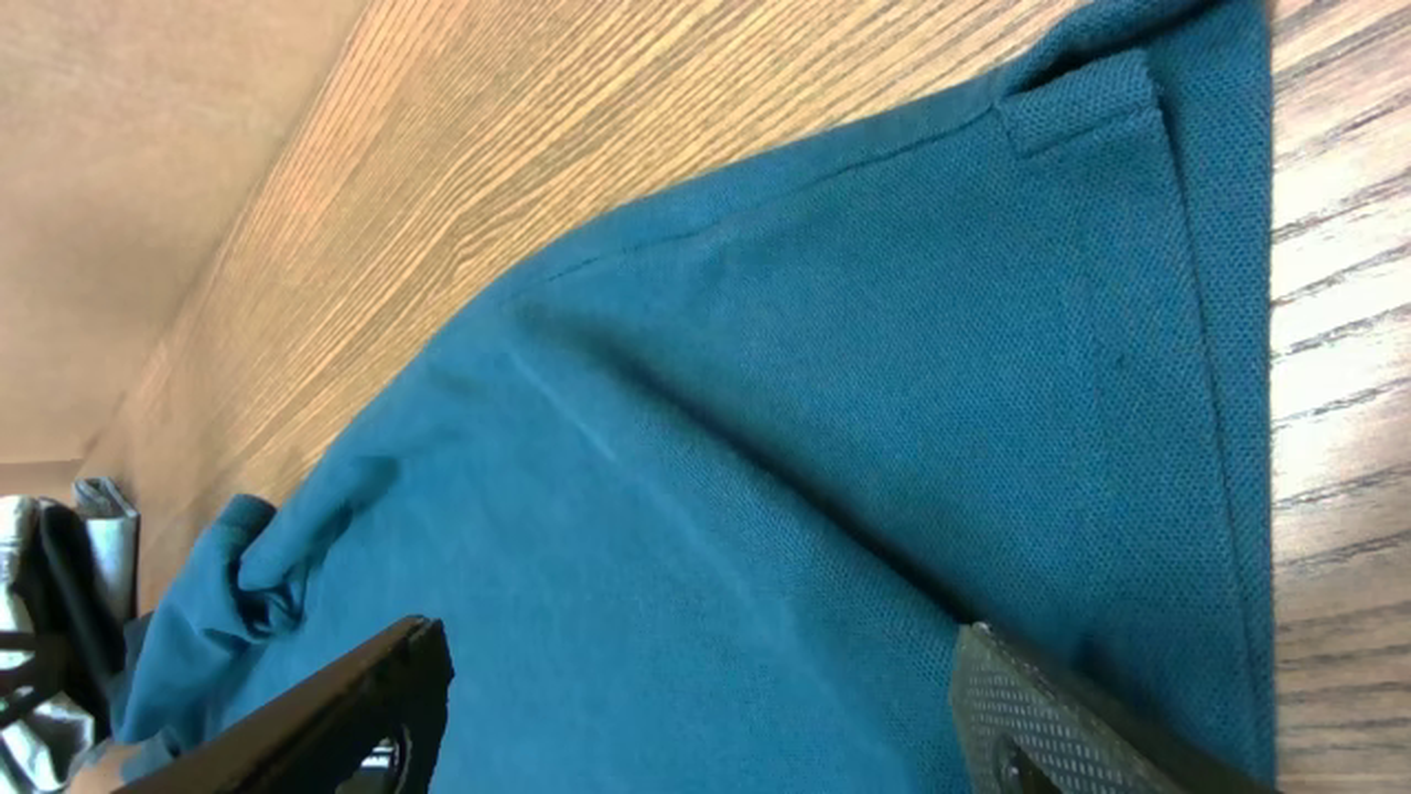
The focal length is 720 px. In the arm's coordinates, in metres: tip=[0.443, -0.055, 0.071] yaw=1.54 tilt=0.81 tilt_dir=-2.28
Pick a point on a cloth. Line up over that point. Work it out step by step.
Cloth: pixel (845, 411)
Going straight down, the gripper lands at: (908, 577)
Error right in the picture ~ -0.021 m
Error up in the picture ~ 0.035 m
Picture right, in the arm's axes = (cos(yaw), sin(yaw)) = (cos(1.54), sin(1.54)) = (0.031, 1.000)
Picture up, in the arm's axes = (-sin(yaw), cos(yaw)) = (-1.000, 0.031)
Move = error right * picture right + error up * picture up = -0.021 * (0.031, 1.000) + 0.035 * (-1.000, 0.031) = (-0.036, -0.020) m
New position = tip + move = (0.443, -0.055) + (-0.036, -0.020) = (0.407, -0.075) m
Length of the move = sqrt((-0.036)**2 + (-0.020)**2) = 0.041 m
Lined up already (within 0.02 m)? 0.041 >= 0.02, so no
